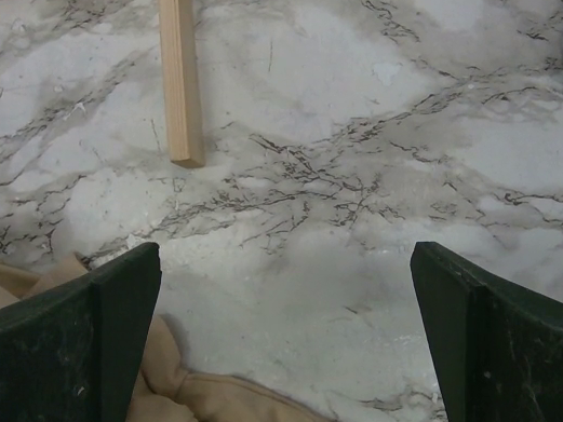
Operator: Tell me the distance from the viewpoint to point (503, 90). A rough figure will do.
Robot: 0.23 meters
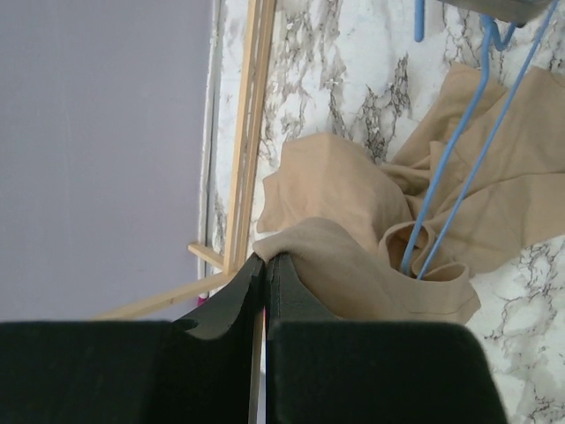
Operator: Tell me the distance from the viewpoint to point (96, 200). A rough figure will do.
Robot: 0.54 meters
